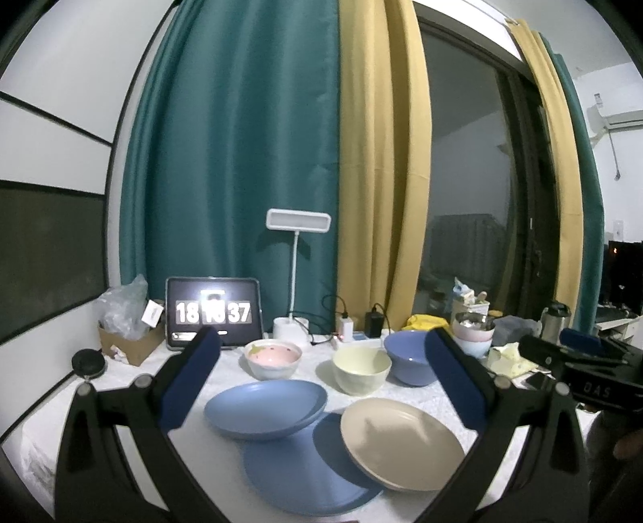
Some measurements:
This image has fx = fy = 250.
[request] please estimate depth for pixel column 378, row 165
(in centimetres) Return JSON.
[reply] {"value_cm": 64.3}
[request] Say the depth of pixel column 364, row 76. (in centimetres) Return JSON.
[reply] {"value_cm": 53.1}
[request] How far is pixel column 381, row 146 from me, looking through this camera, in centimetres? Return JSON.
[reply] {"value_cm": 63.3}
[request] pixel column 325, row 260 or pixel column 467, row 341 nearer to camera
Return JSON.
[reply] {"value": "pixel column 467, row 341"}
